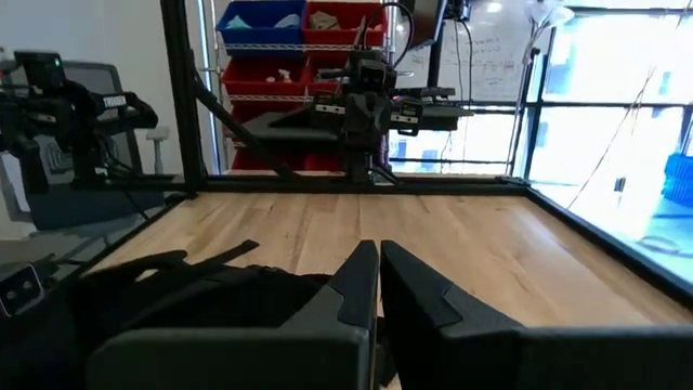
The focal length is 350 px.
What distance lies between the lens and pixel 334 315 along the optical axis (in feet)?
0.202

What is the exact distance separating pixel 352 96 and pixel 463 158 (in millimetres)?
3215

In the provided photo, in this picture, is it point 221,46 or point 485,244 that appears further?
point 221,46

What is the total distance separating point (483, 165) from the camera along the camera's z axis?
3564 mm

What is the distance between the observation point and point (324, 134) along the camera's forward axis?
3.634 feet

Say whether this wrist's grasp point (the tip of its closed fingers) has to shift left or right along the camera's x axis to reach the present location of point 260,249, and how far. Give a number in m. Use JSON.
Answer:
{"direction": "left", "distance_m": 0.139}

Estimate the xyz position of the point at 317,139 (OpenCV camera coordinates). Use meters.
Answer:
(-0.091, -0.179, 1.098)

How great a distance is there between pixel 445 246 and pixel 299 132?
2.460ft

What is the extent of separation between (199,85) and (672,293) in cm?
82.8

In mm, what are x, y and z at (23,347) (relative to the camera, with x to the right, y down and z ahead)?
(-303, 141, 326)

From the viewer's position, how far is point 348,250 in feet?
1.706

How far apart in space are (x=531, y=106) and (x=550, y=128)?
11.60 inches

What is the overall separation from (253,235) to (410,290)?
0.524 m

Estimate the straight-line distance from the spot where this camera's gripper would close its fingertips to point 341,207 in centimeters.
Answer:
58.4

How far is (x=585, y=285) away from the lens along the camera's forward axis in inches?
17.17

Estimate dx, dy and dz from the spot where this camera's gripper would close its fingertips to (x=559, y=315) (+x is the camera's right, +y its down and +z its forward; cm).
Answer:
(22.1, 11.2, 27.0)

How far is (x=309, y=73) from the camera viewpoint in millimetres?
2654

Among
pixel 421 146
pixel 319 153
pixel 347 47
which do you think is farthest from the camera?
pixel 421 146

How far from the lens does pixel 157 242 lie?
0.542m

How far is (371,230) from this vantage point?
0.592 meters

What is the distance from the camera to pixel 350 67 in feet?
2.086

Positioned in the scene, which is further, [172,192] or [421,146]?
[421,146]

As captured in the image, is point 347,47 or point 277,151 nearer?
point 277,151

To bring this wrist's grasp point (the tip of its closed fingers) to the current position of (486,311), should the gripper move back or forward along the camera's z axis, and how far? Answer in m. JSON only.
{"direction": "back", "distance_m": 0.047}

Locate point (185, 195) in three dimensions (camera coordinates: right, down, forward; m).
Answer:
(-0.345, -0.002, 0.747)

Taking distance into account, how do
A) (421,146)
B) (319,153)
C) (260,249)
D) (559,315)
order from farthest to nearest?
(421,146), (319,153), (260,249), (559,315)

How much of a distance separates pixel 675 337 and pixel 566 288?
47.1 centimetres
